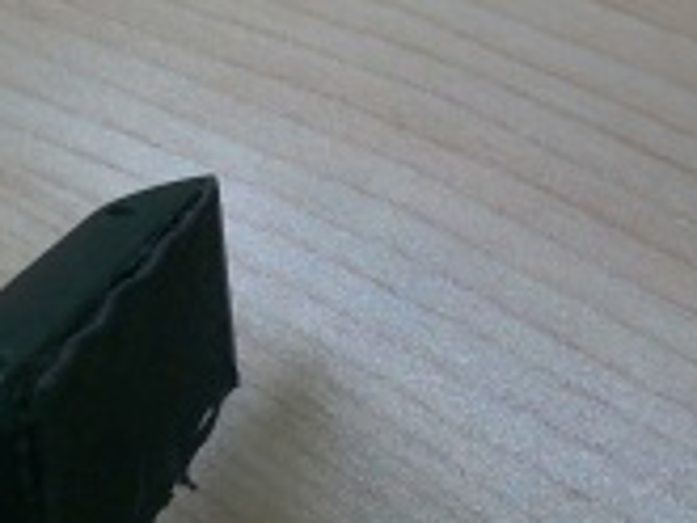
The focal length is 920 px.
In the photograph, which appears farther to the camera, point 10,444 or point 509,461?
point 509,461

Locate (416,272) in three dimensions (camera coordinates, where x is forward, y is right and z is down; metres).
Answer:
(0.114, 0.009, 0.001)

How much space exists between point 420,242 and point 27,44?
6.9 centimetres

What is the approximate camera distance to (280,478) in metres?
0.108

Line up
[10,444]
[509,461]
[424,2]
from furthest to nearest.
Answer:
1. [424,2]
2. [509,461]
3. [10,444]

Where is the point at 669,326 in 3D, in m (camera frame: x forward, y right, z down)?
(0.104, 0.037, 0.008)

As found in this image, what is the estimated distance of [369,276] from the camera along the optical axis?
11.5 centimetres

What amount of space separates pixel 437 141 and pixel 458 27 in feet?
0.063

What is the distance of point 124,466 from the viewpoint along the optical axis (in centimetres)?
7.6

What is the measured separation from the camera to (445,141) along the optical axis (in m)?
0.120

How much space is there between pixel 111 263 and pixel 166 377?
0.45 inches

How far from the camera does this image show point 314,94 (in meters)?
0.128

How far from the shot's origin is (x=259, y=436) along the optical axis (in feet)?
0.361

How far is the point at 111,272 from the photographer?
7.6 centimetres

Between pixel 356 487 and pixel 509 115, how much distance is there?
0.165ft

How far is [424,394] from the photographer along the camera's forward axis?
0.107m

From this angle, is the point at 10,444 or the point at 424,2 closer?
the point at 10,444

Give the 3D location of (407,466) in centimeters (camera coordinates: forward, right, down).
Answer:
(10.5, 0.7, 2.2)

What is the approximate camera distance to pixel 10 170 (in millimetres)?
134

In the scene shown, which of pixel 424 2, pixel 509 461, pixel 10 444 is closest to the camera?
pixel 10 444

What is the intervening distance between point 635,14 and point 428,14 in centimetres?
3.0

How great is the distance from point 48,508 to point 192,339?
0.075 ft
